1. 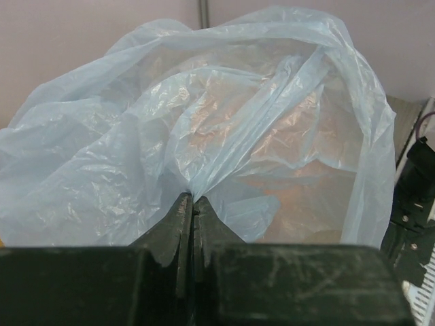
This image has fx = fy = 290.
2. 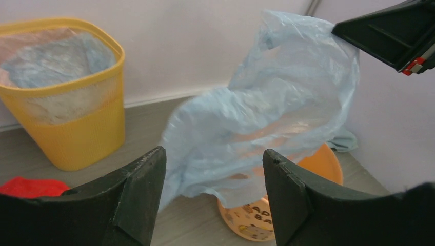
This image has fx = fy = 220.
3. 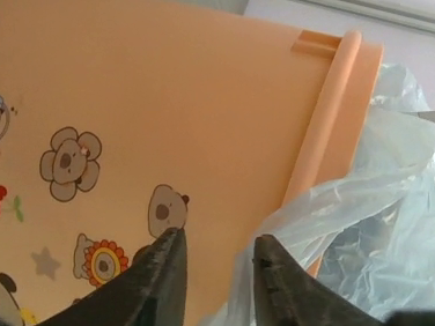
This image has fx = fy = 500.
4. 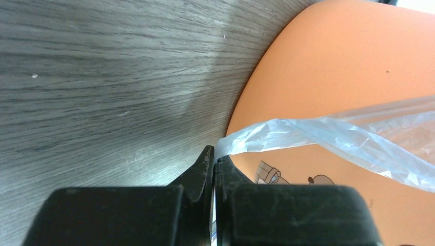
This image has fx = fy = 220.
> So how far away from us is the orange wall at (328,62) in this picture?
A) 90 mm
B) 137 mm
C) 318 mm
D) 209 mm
B)
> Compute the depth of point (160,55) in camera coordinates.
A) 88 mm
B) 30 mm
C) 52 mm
A)
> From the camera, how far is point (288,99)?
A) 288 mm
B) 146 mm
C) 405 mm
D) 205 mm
B)
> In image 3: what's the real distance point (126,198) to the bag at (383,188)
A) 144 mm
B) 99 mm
B)
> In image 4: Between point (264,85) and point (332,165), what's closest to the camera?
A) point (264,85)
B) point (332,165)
B)
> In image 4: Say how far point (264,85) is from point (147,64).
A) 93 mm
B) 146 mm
A)
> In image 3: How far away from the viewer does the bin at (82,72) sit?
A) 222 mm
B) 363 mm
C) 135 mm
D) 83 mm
A)
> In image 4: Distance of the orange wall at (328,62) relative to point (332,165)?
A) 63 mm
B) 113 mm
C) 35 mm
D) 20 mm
A)
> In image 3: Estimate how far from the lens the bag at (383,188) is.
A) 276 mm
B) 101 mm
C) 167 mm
C)
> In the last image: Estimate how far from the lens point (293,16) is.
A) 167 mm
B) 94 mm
A)
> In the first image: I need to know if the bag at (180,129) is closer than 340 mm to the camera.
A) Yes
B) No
A)
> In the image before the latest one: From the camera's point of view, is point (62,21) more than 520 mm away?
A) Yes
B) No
B)
